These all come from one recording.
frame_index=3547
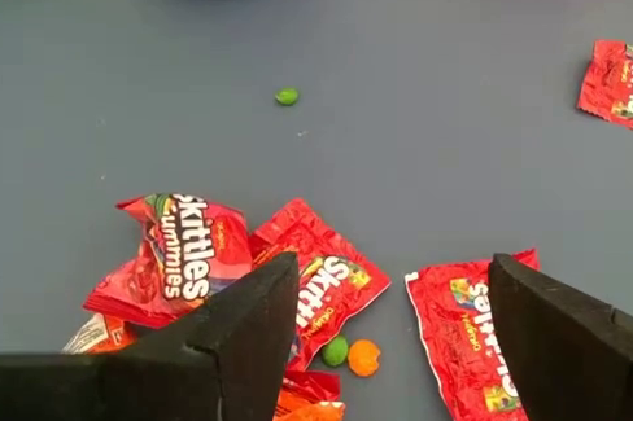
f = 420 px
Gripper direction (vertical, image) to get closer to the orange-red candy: down.
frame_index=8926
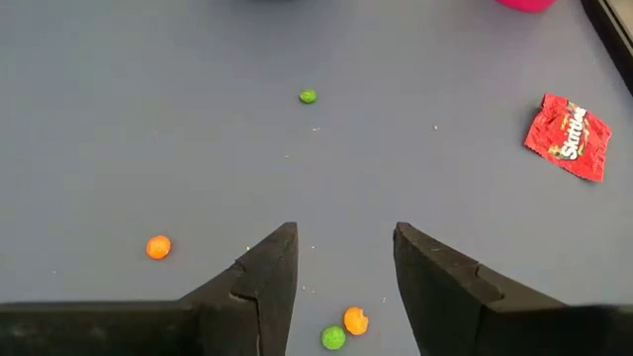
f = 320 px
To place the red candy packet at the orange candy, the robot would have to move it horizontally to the left in the image.
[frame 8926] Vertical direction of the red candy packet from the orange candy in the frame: up
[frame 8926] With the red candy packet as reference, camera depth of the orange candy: closer.
